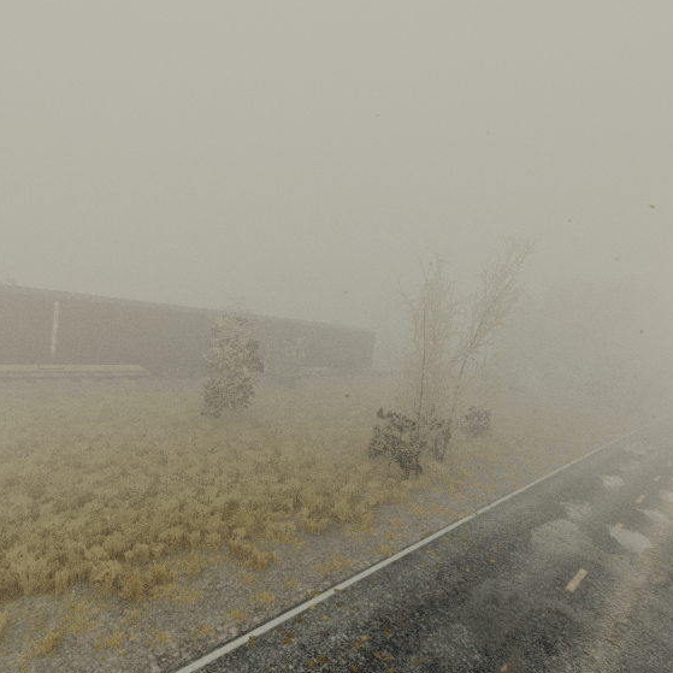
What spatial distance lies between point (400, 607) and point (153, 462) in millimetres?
9982

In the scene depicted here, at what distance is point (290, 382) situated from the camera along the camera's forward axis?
3250 cm

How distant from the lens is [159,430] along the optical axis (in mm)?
17209

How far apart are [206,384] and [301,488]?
30.6 ft

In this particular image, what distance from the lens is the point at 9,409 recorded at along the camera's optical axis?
58.6 ft

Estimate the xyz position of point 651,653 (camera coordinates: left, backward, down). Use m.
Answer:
(-7.13, -8.34, 7.18)

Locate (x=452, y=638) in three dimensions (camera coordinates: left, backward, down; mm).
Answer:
(-2471, -7949, 6475)

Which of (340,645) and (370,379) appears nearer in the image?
(340,645)

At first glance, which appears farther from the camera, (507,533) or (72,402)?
(72,402)

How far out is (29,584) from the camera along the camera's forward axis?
8111 millimetres

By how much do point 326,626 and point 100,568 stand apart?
5.21m

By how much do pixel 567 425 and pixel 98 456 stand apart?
112 ft

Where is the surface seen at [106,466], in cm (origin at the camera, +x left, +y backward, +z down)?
(837, -1400, 479)

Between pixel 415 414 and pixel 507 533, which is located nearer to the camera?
pixel 507 533

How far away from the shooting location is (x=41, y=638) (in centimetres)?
701

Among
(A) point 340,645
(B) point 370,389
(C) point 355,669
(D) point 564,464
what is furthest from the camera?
(B) point 370,389

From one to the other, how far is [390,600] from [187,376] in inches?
885

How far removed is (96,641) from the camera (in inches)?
279

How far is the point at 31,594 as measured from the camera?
8065 millimetres

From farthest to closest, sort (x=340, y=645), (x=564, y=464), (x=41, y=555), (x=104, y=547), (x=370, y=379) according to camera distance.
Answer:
(x=370, y=379)
(x=564, y=464)
(x=104, y=547)
(x=41, y=555)
(x=340, y=645)
